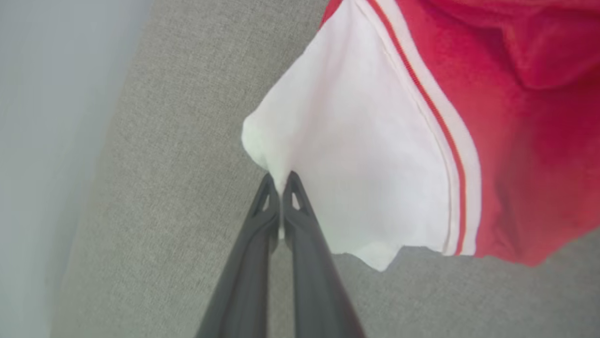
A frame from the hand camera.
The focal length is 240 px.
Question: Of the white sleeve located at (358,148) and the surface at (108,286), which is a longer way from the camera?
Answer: The surface at (108,286)

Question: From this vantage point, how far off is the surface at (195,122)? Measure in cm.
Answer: 17.4 cm

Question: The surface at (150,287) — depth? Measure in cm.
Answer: 18.6 cm

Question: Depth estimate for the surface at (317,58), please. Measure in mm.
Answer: 125 mm

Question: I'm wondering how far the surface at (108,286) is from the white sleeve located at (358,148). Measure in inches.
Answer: 9.2 in

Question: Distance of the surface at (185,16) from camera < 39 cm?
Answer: Yep

